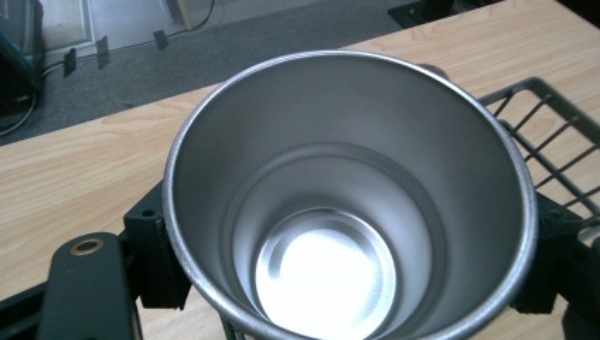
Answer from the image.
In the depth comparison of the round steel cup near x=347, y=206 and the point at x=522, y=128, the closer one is the round steel cup near x=347, y=206.
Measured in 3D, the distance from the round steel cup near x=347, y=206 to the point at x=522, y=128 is 11.1 in.
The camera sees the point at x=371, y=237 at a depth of 4.6 in.
